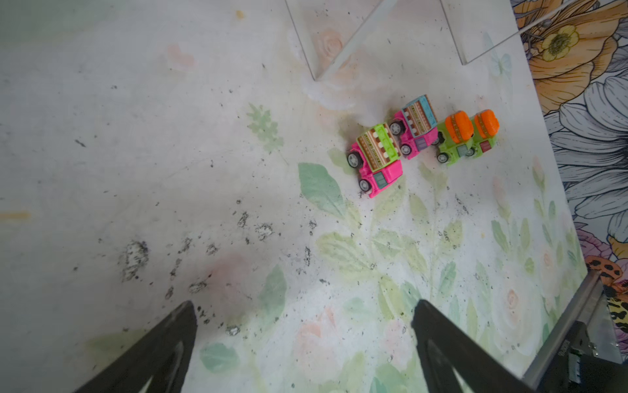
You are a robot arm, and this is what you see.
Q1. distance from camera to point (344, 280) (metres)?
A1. 0.17 m.

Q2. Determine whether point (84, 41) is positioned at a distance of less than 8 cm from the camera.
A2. no

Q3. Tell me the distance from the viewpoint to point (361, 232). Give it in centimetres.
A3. It's about 19 cm away.

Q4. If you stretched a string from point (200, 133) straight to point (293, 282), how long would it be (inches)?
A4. About 4 in.

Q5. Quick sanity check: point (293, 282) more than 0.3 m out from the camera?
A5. no

